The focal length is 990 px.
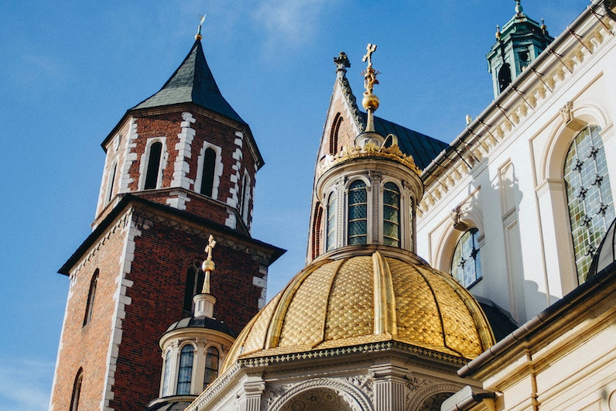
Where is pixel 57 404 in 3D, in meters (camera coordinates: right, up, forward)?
(-6.30, -5.01, 25.73)

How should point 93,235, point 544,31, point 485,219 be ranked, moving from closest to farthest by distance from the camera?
point 485,219, point 544,31, point 93,235

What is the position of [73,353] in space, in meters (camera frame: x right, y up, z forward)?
(-6.05, -3.81, 26.26)

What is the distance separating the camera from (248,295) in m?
27.2

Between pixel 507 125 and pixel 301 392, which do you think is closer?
pixel 301 392

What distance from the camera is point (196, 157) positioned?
2888 centimetres

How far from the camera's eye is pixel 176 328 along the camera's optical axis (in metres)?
22.8

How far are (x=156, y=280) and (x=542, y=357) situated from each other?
17630mm

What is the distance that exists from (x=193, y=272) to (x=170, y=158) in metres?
3.77

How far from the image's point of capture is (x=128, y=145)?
29090 mm

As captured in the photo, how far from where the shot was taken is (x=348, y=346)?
1379cm

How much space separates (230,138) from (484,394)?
21.0 m

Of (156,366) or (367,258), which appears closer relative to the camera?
(367,258)

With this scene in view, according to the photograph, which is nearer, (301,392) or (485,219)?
(301,392)

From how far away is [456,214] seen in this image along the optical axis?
1944 centimetres

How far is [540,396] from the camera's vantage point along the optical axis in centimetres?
917

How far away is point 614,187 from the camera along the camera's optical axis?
14640 millimetres

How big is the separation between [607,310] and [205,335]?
594 inches

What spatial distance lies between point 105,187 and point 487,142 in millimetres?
14224

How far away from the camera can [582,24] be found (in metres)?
16.4

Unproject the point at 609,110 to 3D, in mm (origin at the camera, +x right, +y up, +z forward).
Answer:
(4743, 1496, 15360)

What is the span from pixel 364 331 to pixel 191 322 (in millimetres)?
9598

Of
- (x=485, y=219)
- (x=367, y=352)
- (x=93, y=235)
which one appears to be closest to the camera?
(x=367, y=352)
